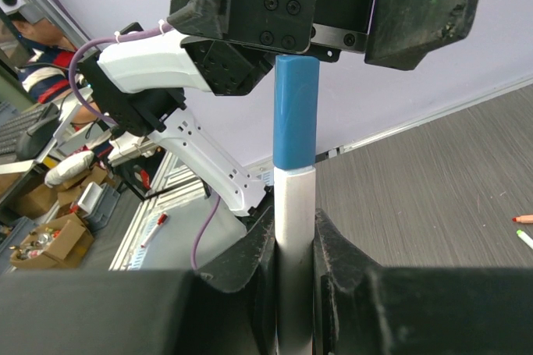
The real-world length of the blue cap comes to approximately 3.0 centimeters.
The camera sees the white pen at a depth of 10.1 centimeters.
A gripper closing on the blue cap needs an opening of about 1.1 centimeters.
Between the white pen at pixel (294, 238) and the blue cap at pixel (296, 113), the distance is 3.8 centimeters.
The distance between the lens and the blue cap is 8.8 centimeters.
